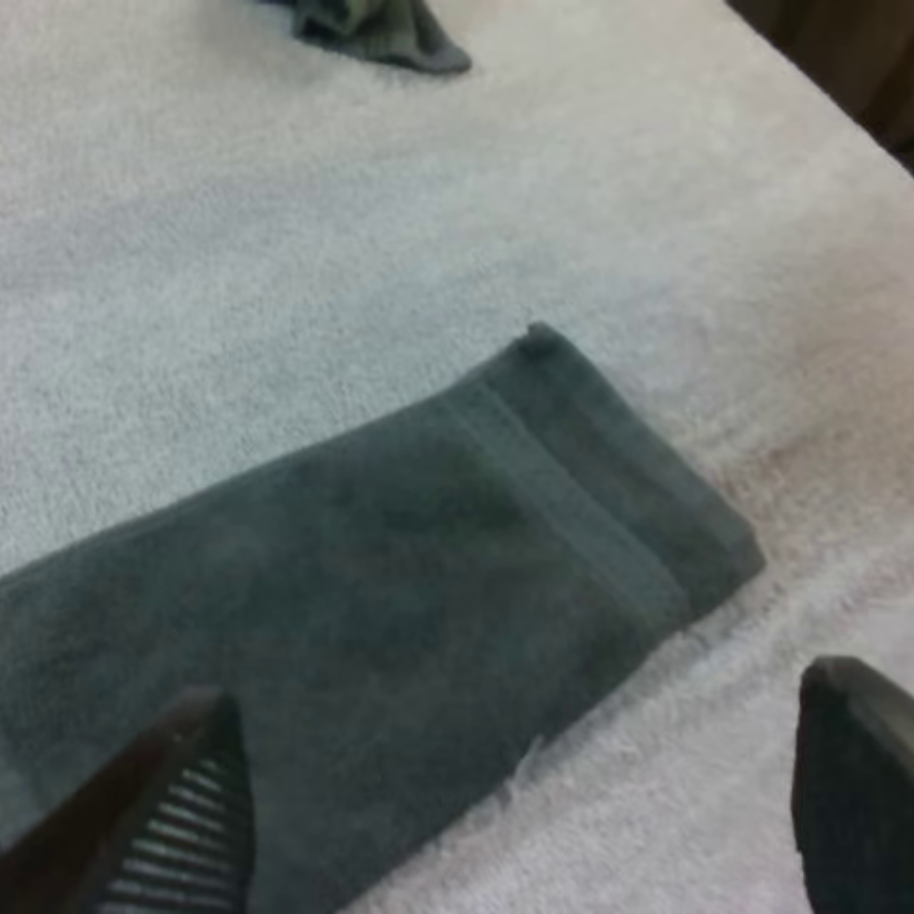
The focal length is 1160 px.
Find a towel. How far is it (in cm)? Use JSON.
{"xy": [414, 595], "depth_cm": 37.7}
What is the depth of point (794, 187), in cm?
56.0
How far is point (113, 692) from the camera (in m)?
0.332
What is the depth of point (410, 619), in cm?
37.1
